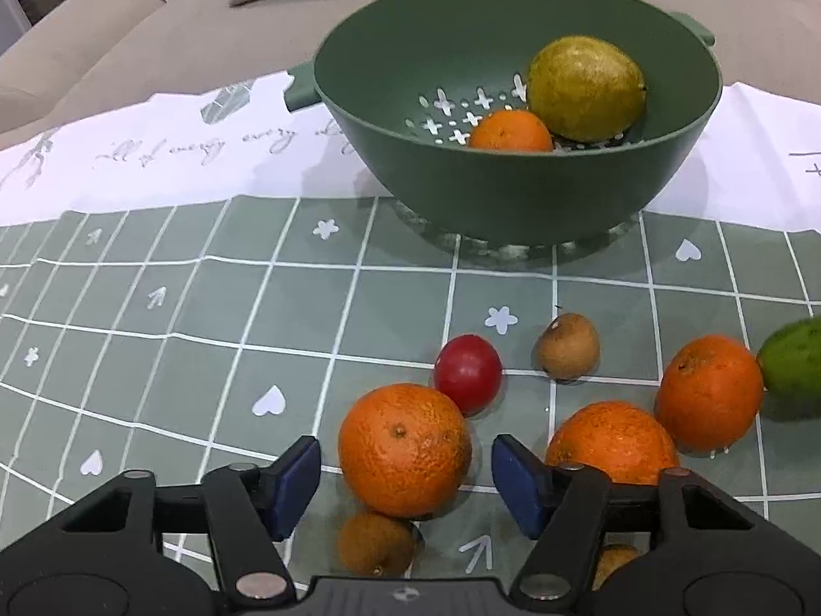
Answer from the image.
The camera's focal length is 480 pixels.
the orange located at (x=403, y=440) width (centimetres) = 4.4
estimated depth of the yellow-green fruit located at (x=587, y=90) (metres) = 0.213
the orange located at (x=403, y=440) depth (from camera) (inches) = 5.9
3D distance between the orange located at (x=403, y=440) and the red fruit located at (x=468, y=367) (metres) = 0.041
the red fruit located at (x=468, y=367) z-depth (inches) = 6.9
